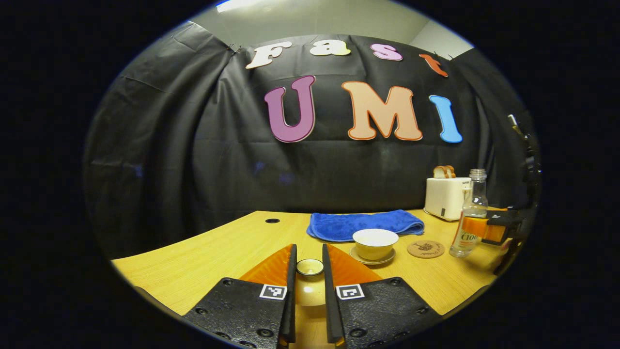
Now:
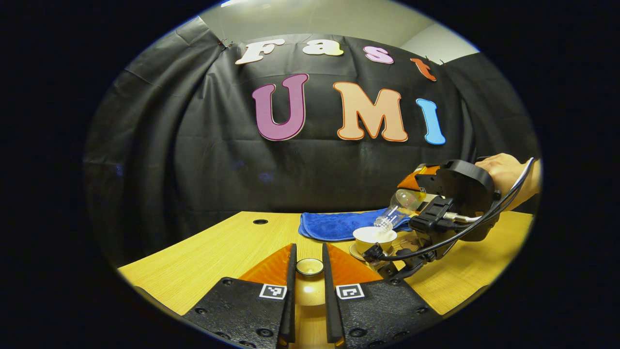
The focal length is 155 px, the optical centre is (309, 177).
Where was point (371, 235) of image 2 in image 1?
[371, 238]
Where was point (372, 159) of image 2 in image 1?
[385, 159]
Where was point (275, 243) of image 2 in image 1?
[281, 242]
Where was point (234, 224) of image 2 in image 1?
[246, 223]
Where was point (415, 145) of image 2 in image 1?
[430, 143]
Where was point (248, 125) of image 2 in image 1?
[262, 128]
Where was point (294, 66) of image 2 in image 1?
[302, 68]
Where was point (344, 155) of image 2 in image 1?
[356, 156]
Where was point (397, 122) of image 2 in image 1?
[411, 121]
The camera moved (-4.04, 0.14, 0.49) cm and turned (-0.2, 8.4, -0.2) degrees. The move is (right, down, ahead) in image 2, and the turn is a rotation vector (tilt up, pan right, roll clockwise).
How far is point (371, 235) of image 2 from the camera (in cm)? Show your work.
Match in image 1: (371, 238)
Lens distortion: too large to triangulate
Depth by eye ≈ 25.6 cm
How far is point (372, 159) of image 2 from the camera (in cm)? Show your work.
Match in image 1: (385, 159)
Lens distortion: too large to triangulate
Depth by eye ≈ 59.8 cm
